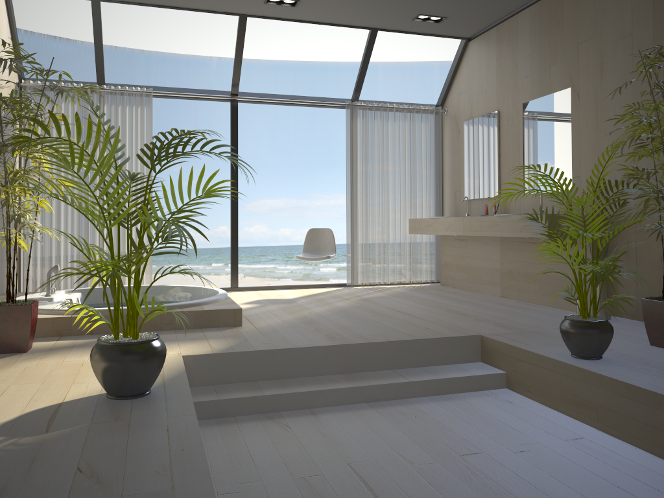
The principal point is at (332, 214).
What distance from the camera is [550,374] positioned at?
2997 mm

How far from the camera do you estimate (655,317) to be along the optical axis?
10.6ft

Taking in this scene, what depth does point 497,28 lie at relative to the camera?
19.1 ft

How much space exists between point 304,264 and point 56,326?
1307cm

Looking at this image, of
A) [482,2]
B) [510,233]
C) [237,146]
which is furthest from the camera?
[237,146]

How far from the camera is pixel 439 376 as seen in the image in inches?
130

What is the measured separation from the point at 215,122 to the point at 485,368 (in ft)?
45.8

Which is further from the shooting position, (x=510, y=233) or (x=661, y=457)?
(x=510, y=233)

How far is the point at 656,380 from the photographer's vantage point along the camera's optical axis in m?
2.55

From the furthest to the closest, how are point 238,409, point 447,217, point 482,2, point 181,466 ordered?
point 447,217, point 482,2, point 238,409, point 181,466

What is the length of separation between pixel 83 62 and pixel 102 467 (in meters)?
15.2

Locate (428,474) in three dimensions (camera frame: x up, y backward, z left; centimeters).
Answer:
(-100, -221, -37)

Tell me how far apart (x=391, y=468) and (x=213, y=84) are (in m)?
15.2

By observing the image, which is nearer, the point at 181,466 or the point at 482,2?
the point at 181,466

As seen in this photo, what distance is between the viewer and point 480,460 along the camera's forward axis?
7.66 ft

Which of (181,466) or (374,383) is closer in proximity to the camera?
(181,466)

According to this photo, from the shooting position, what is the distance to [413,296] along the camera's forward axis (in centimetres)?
567

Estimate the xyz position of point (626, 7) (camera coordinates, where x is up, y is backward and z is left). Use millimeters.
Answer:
(1529, -4239, -2176)

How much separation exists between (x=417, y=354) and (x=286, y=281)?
43.6ft

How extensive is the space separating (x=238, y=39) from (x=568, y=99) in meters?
3.17

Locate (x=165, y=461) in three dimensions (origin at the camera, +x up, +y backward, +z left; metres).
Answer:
(-0.73, -1.70, 0.49)

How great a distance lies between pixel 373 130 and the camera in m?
6.53

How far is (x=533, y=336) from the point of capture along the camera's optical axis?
3.58 meters
